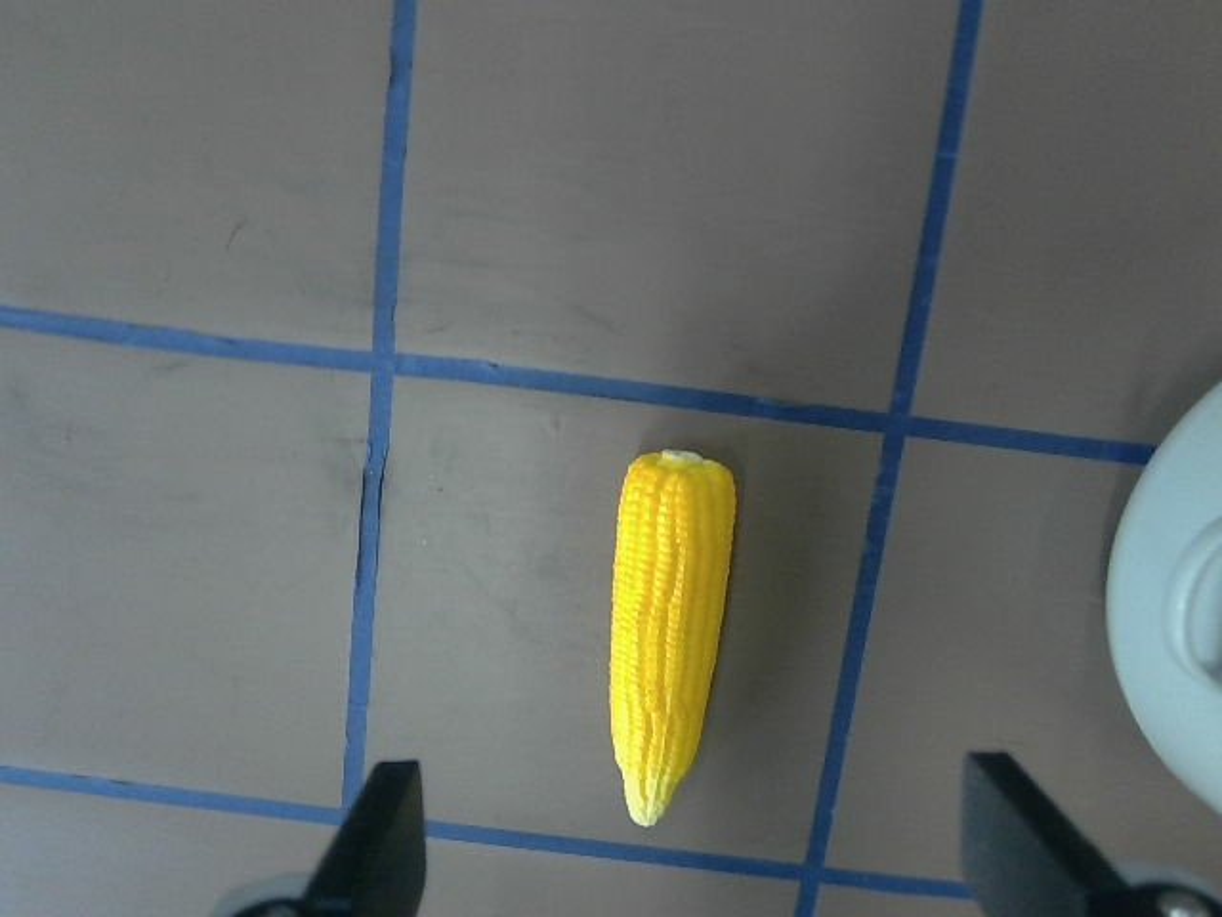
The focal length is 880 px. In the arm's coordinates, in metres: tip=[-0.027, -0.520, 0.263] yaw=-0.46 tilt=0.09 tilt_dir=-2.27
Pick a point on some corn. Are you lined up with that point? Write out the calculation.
Corn: at (676, 501)
Spot straight below the gripper: (655, 499)
Offset right in the picture ≈ 0.009 m
Offset up in the picture ≈ 0.000 m
Picture right, in the arm's axes = (cos(yaw), sin(yaw)) = (cos(-0.46), sin(-0.46)) = (0.896, -0.444)
Picture up, in the arm's axes = (-sin(yaw), cos(yaw)) = (0.444, 0.896)
Move = offset right × picture right + offset up × picture up = 0.009 × (0.896, -0.444) + 0.000 × (0.444, 0.896) = (0.008, -0.004) m
Goal = tip + move = (-0.027, -0.520) + (0.008, -0.004) = (-0.019, -0.524) m
Distance to move = √(0.008² + (-0.004)²) = 0.009 m
Lined up (within 0.02 m)? 0.009 < 0.02, so yes
